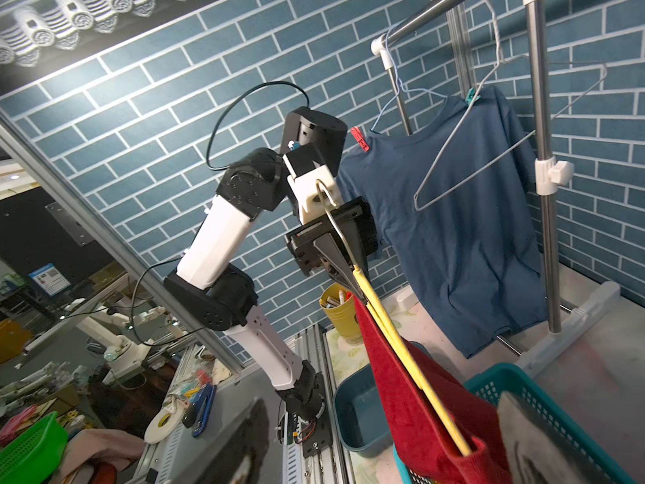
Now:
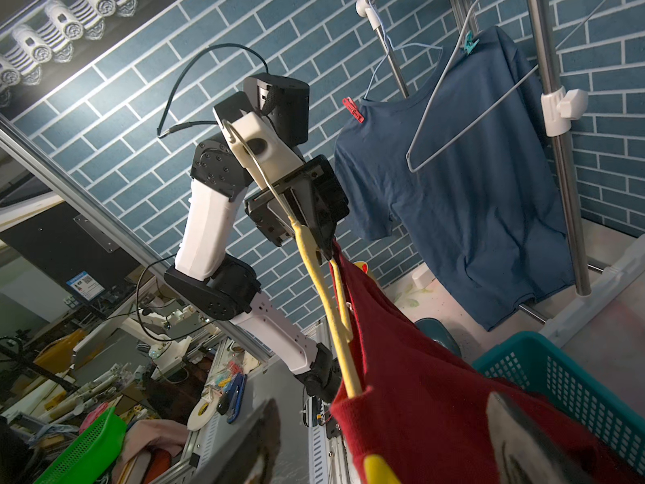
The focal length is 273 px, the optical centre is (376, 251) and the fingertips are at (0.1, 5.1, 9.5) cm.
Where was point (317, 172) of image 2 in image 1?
[356, 212]
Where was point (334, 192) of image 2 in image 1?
[368, 230]
